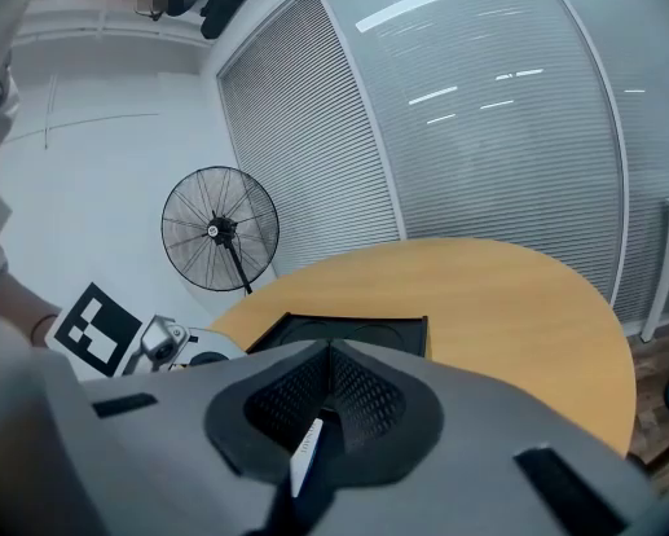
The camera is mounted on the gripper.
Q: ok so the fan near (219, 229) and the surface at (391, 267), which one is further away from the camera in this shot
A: the fan near (219, 229)
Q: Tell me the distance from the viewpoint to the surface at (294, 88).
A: 786 millimetres
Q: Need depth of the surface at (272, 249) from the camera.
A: 1087 millimetres
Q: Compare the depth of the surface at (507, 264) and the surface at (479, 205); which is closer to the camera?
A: the surface at (507, 264)
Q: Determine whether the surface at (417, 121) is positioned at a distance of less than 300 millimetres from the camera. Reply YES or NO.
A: NO
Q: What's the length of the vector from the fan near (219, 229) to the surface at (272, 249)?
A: 315 millimetres
